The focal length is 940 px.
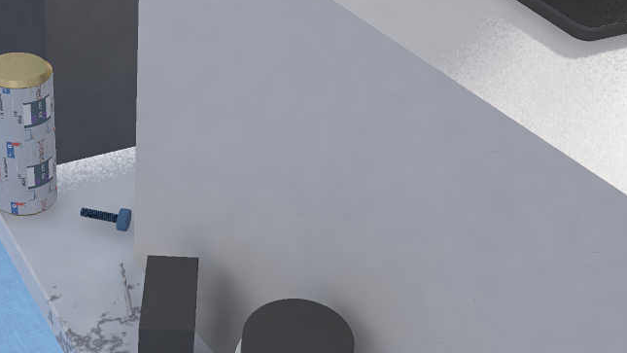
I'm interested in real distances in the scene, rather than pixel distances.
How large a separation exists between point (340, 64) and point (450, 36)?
0.061 metres

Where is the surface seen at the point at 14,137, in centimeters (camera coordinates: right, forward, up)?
(-23.9, 75.8, 3.1)

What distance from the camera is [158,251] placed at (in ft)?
2.417

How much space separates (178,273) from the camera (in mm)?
643

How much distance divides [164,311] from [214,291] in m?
0.072

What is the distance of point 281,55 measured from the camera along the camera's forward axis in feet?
1.733

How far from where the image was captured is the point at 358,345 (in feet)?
1.809

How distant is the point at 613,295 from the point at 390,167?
0.449ft

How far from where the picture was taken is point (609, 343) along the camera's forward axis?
397 mm

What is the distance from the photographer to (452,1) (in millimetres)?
495

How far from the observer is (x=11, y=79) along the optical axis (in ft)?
2.407

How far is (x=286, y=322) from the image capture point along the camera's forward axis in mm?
530

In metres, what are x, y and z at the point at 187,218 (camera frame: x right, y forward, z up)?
(-0.091, 0.681, -0.030)

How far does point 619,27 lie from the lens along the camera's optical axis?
1.577 ft

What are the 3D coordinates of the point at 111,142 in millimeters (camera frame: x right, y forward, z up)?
(-443, 2071, 75)

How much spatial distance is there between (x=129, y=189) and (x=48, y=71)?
0.149 m
